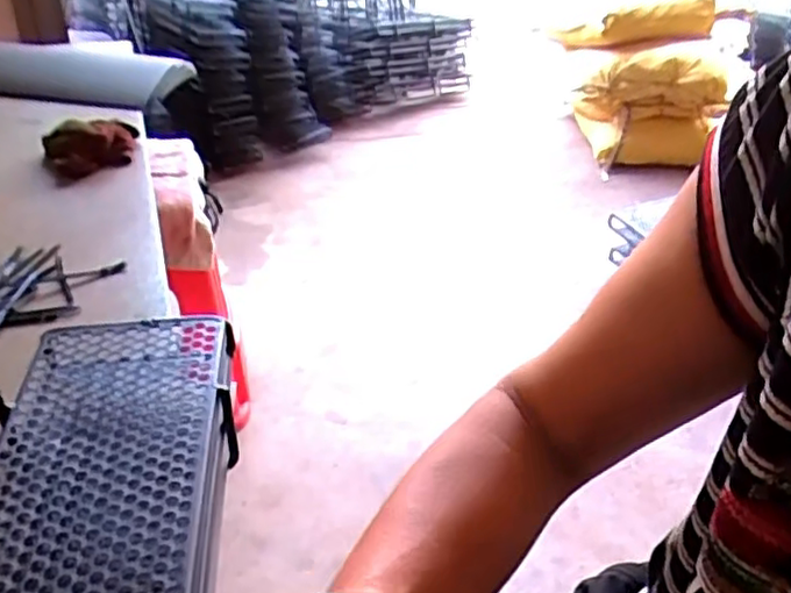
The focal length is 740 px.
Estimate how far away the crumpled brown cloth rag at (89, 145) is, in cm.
95.6
